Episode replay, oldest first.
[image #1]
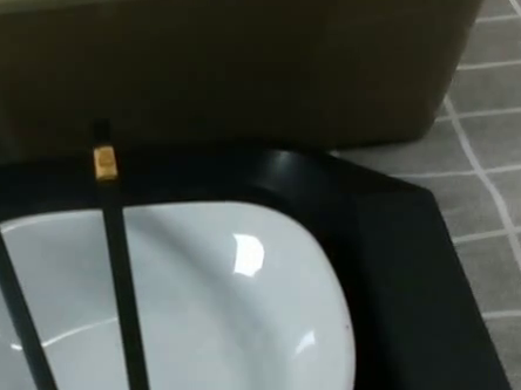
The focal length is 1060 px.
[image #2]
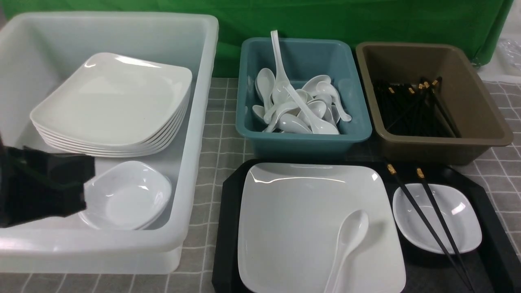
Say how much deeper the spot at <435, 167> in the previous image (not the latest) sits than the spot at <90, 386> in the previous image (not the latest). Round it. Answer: 4 inches
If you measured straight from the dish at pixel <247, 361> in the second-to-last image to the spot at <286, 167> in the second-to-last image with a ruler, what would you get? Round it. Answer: 4 inches
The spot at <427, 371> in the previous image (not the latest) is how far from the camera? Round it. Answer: 11 inches
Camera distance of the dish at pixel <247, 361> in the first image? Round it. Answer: 12 inches
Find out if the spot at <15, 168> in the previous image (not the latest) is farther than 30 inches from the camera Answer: no
